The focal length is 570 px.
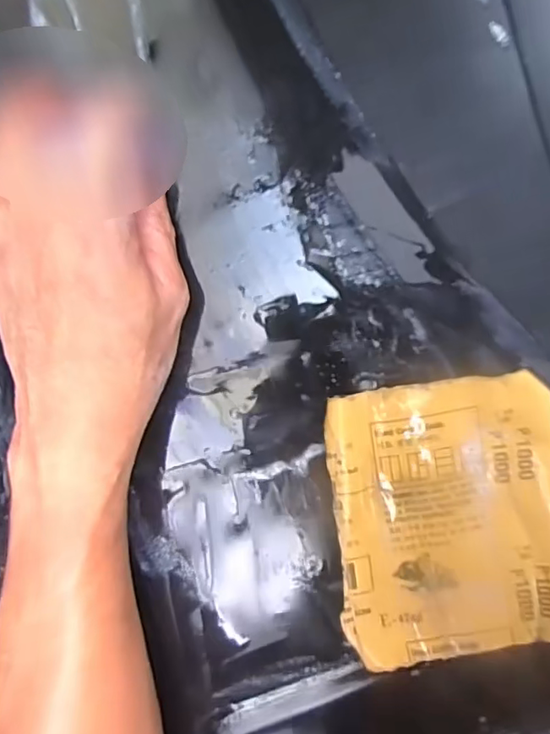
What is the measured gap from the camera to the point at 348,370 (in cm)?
28.3

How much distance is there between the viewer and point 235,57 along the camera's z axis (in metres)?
0.278

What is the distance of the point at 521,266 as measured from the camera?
0.640 meters

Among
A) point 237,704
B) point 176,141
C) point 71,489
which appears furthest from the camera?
point 237,704

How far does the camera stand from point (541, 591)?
286 millimetres

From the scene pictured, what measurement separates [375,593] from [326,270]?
0.542 ft

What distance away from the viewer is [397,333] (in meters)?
0.284

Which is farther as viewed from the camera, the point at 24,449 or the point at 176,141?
the point at 176,141

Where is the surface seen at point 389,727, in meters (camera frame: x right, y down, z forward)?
(0.102, 0.323, 0.513)

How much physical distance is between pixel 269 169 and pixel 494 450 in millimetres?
178

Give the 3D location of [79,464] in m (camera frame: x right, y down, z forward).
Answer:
(-0.082, 0.041, 0.239)

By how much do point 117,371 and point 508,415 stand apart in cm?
18.6

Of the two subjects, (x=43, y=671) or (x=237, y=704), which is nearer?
(x=43, y=671)

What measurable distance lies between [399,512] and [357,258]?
0.129m

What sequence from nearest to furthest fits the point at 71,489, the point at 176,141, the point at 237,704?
the point at 71,489 < the point at 176,141 < the point at 237,704

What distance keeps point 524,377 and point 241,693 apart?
21.7 cm

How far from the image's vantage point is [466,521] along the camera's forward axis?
28.7 centimetres

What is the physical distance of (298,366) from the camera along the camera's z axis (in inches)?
11.18

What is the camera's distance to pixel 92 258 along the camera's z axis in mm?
223

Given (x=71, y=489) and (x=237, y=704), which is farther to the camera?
(x=237, y=704)

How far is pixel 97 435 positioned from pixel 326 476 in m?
0.114

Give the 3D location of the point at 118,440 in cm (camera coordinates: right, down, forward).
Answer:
(-6.6, 3.1, 24.2)

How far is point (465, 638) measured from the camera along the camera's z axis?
0.290 metres
